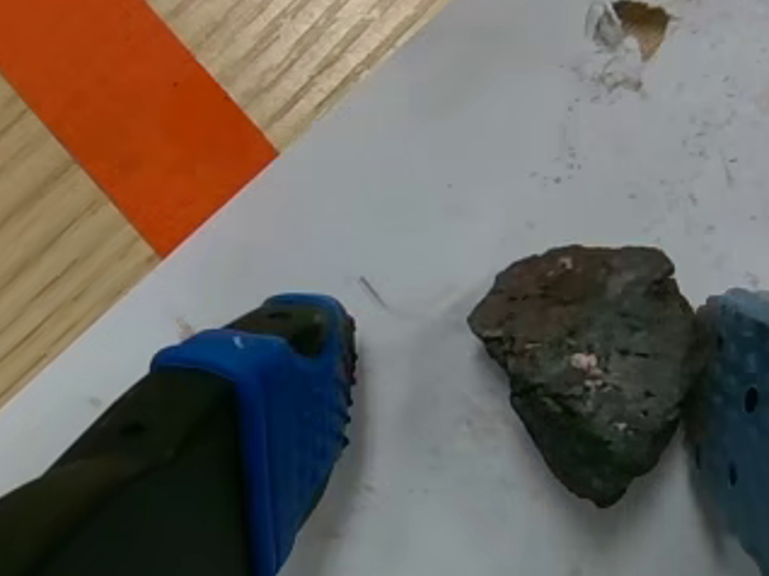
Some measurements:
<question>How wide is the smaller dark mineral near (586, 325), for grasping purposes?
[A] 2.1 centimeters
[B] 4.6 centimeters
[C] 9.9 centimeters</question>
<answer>[A]</answer>
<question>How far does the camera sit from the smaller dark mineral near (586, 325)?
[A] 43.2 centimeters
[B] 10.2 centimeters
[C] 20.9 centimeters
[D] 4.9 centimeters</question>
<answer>[B]</answer>
